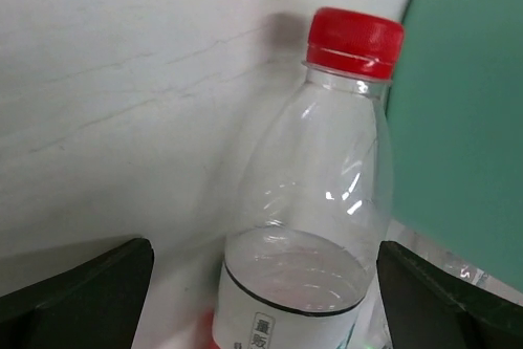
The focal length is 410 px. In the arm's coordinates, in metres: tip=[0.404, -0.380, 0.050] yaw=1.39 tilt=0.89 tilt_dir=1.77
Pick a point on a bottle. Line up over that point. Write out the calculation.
Bottle: at (310, 219)
Spot straight below the gripper: (206, 215)
Gap right in the picture ≈ 0.023 m
Gap up in the picture ≈ 0.003 m
Picture right, in the arm's axes = (cos(yaw), sin(yaw)) = (cos(1.39), sin(1.39)) = (0.180, 0.984)
Picture up, in the arm's axes = (-sin(yaw), cos(yaw)) = (-0.984, 0.180)
Move = gap right · picture right + gap up · picture up = 0.023 · (0.180, 0.984) + 0.003 · (-0.984, 0.180) = (0.001, 0.023) m
Goal = tip + move = (0.404, -0.380) + (0.001, 0.023) = (0.405, -0.357) m
Length of the move = √(0.001² + 0.023²) = 0.023 m
Already lined up (within 0.02 m)? 0.023 ≥ 0.02, so no
